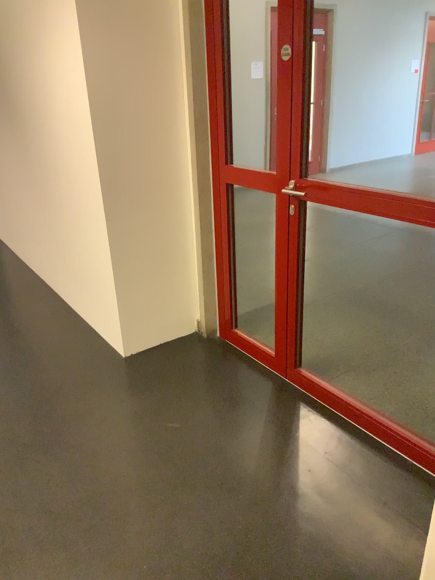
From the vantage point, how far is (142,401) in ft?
8.18

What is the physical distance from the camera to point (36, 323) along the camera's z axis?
3.38 meters

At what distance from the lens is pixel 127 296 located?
2773 millimetres

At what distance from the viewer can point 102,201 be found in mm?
2576

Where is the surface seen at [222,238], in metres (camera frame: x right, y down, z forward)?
(0.03, -0.26, 2.77)

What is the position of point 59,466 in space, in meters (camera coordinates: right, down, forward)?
(-0.68, 0.79, 2.07)

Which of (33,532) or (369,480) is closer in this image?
(33,532)

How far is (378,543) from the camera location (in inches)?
65.9

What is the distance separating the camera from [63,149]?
2.85m

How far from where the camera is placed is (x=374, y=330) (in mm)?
3096

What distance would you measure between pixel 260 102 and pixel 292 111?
89 centimetres

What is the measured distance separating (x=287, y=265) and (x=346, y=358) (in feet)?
2.68

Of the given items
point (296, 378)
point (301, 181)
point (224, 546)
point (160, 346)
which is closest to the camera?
point (224, 546)

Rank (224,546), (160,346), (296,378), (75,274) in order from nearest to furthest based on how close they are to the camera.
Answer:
(224,546), (296,378), (160,346), (75,274)

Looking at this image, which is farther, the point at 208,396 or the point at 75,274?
the point at 75,274

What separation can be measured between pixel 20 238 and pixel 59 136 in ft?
6.61

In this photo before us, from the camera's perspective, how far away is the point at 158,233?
2.80m

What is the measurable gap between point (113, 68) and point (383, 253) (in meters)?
2.93

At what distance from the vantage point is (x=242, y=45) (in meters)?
2.75

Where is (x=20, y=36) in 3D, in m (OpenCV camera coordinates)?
(-1.21, -1.53, 2.98)

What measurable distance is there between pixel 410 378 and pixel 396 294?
1.12 m

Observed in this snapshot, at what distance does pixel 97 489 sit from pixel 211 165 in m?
1.66

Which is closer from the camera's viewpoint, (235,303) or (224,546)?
(224,546)
